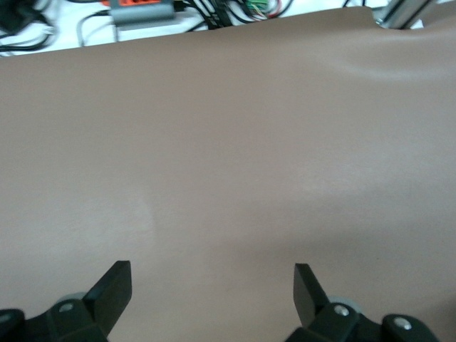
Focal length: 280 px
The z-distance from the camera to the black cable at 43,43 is 42.4 cm.
